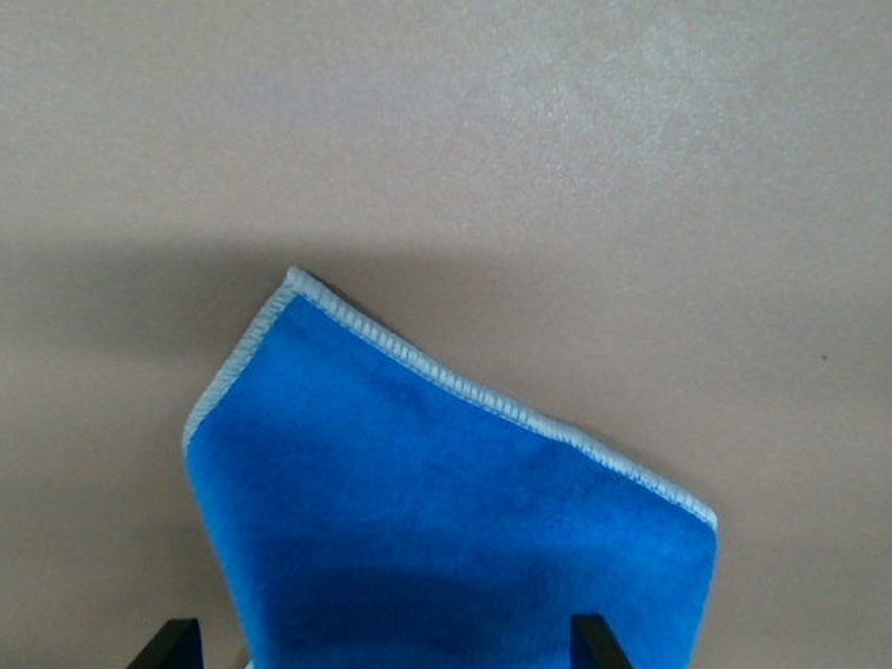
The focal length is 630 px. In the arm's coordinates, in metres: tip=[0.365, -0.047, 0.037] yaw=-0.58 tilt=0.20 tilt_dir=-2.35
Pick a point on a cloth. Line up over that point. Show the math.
Cloth: pixel (451, 565)
Where the gripper would land: (397, 563)
Gap right in the picture ≈ 0.016 m
Gap up in the picture ≈ -0.001 m
Picture right, in the arm's axes = (cos(yaw), sin(yaw)) = (cos(-0.58), sin(-0.58)) = (0.836, -0.548)
Picture up, in the arm's axes = (-sin(yaw), cos(yaw)) = (0.548, 0.836)
Move = gap right · picture right + gap up · picture up = 0.016 · (0.836, -0.548) + (-0.001) · (0.548, 0.836) = (0.013, -0.010) m
Goal = tip + move = (0.365, -0.047) + (0.013, -0.010) = (0.378, -0.057) m
Distance to move = √(0.013² + (-0.010)²) = 0.016 m
Lined up already (within 0.02 m)? 0.016 < 0.02, so yes
